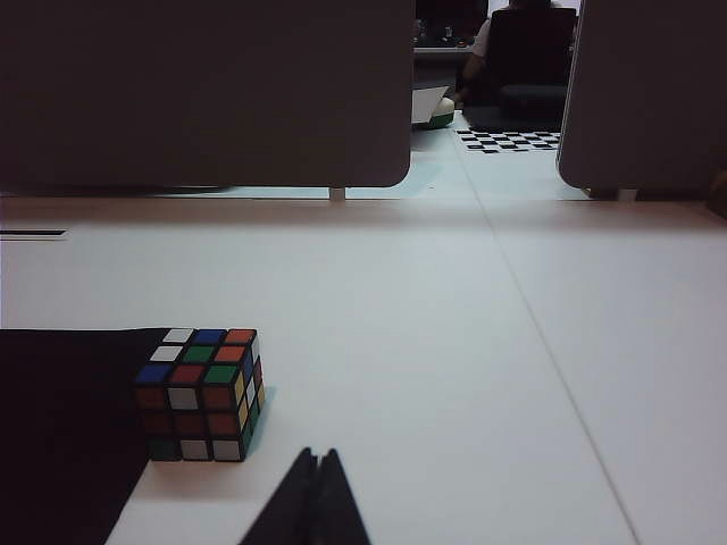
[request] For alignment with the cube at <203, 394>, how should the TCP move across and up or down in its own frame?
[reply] Move 8.6 cm left and 12.6 cm down.
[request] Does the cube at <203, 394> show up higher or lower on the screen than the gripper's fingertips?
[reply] The cube at <203, 394> is higher in the camera image.
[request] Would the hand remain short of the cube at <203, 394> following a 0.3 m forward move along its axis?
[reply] No
